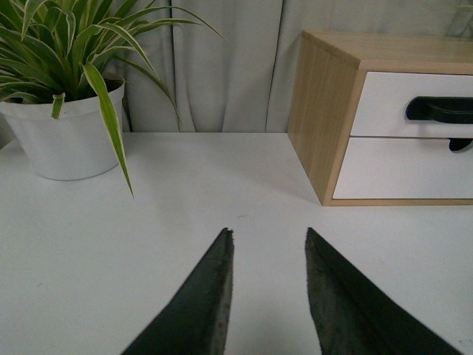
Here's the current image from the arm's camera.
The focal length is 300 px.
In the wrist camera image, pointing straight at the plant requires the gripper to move up.
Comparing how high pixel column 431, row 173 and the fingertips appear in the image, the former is higher.
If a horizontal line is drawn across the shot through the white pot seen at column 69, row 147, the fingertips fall below it.
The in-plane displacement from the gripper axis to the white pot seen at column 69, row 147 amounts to 25 centimetres to the left and 10 centimetres down.
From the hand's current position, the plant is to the left.
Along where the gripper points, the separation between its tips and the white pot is 31 centimetres.
